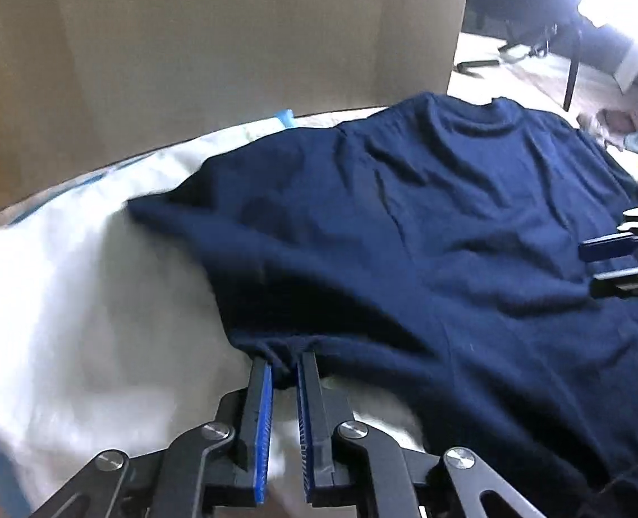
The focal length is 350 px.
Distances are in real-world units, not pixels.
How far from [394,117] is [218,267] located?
0.765 feet

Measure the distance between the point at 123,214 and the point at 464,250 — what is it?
241 mm

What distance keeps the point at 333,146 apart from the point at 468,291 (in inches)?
5.77

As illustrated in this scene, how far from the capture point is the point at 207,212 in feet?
0.633

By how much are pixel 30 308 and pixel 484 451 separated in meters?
0.279

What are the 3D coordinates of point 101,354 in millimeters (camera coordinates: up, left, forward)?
(-54, 122, 161)

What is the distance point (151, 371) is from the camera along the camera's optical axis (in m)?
0.161

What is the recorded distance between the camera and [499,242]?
0.240 meters

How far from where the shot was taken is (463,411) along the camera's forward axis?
14.7 cm

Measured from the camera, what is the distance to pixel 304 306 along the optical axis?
164 mm

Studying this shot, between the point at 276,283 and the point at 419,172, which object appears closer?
the point at 276,283

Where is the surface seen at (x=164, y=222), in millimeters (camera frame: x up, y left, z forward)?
(22, 89, 186)

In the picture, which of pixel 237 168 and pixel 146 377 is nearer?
pixel 146 377

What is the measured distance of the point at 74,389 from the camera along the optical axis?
14.7 cm

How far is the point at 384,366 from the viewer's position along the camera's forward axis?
14.7 centimetres

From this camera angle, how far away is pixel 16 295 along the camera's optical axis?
160mm

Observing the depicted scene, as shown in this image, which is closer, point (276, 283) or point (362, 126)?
point (276, 283)

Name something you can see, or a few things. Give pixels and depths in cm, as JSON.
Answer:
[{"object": "dark blue T-shirt", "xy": [431, 240], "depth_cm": 23.4}, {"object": "white blanket", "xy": [78, 319], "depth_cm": 16.9}]
